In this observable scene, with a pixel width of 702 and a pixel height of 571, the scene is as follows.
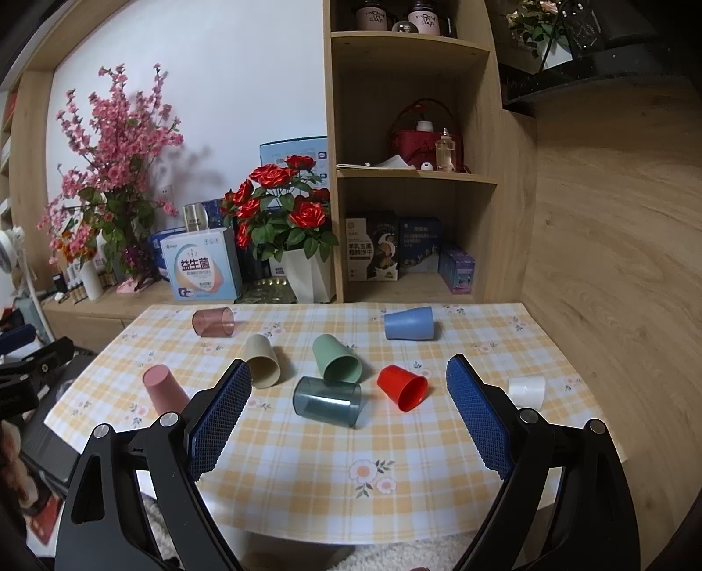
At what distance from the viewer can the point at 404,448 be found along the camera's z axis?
34.2 cm

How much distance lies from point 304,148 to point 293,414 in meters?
0.802

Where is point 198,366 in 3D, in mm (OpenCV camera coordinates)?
(-322, 162, 513)

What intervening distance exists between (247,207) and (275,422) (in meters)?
0.463

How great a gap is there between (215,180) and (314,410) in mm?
993

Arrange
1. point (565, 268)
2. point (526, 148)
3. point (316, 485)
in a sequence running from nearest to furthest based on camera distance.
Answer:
point (316, 485), point (565, 268), point (526, 148)

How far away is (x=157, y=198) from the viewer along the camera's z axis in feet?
3.261

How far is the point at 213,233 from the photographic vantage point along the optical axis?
0.765m

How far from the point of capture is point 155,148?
2.503 ft

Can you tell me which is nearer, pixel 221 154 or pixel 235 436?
pixel 235 436

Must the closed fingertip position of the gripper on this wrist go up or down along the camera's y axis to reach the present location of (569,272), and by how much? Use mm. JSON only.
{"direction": "up", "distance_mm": 81}

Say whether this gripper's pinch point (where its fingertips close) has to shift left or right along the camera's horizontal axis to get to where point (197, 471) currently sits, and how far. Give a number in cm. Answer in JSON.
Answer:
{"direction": "left", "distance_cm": 4.6}

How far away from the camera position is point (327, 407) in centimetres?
36.8

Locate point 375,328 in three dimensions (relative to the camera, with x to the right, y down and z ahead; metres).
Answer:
(0.069, 0.086, 0.636)

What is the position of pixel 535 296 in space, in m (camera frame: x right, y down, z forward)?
(0.519, 0.013, 0.616)

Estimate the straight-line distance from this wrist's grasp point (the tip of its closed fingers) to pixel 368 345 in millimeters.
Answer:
458

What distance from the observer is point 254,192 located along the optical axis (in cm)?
60.3

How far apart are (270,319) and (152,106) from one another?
3.786 ft

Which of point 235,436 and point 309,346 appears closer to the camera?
point 235,436

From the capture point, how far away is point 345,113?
802 mm

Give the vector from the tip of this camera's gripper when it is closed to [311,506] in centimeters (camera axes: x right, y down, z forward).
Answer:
(-4.6, 23.5, 13.3)

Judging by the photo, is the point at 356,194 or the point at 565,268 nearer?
the point at 565,268

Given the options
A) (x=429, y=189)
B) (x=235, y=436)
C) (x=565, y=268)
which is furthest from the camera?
(x=429, y=189)

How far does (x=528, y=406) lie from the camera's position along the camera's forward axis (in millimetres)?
358

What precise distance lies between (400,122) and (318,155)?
29.9 cm

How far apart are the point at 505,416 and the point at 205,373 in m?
0.563

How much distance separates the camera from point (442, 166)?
0.657 meters
